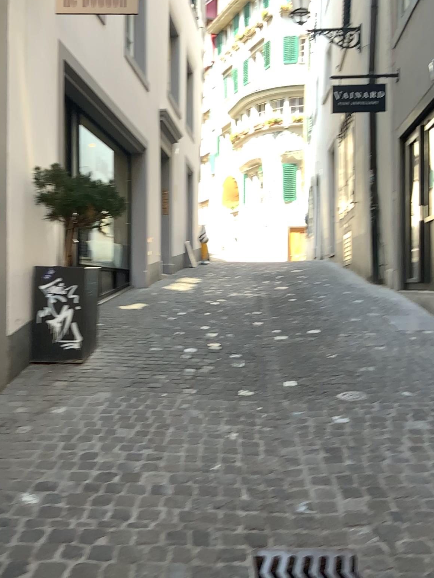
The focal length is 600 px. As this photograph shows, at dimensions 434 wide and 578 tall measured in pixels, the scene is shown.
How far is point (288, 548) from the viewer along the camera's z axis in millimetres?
2199

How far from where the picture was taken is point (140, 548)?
2.17 m

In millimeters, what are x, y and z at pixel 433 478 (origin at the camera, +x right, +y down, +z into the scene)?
(971, 852, 2685)

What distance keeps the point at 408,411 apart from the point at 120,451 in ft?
5.58

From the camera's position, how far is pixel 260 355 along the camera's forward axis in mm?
4968

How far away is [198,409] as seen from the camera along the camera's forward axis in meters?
3.65

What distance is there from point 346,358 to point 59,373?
2.24 metres

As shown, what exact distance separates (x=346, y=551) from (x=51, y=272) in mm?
3243

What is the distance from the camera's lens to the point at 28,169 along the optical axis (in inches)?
183

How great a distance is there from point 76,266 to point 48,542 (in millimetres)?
2802

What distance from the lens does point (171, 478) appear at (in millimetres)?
2712

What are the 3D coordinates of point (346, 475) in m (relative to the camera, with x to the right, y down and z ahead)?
(0.60, 0.86, 2.75)

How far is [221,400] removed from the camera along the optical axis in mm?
3824

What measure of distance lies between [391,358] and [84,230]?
2.70 meters

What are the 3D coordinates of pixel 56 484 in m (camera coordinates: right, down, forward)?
(-0.71, 0.86, 2.64)

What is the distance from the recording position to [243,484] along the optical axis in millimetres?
2682

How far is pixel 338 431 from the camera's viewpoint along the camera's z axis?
3.29m
